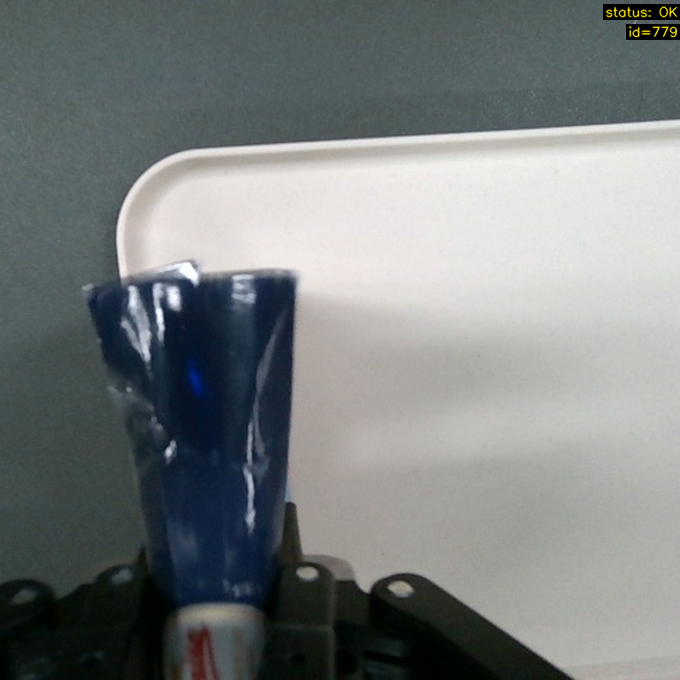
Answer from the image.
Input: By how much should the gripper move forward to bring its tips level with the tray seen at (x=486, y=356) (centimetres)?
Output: 5.6 centimeters
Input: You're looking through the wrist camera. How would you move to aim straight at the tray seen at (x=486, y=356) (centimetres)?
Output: right: 9.9 centimeters, then up: 4.0 centimeters
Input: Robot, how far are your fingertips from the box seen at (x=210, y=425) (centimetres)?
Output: 5.8 centimeters
